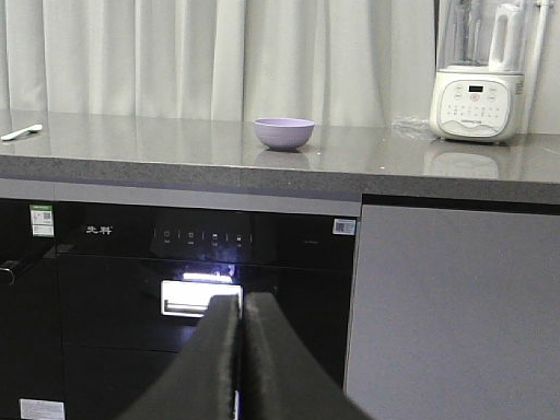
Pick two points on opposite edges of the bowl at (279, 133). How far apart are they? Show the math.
Physical size ≈ 11.4 cm
Edges: (256, 133), (311, 133)
Size in pixels = 311 - 256 = 55 px
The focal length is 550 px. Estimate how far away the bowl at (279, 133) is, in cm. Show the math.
Depth = focal length × physical size / size in pixels = 550 × 11.4 / 55 = 114.0 cm
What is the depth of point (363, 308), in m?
1.07
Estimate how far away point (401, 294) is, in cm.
105.1
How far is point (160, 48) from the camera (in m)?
1.59
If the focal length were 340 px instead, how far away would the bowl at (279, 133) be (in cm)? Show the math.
Depth = focal length × physical size / size in pixels = 340 × 11.4 / 55 = 70.5 cm
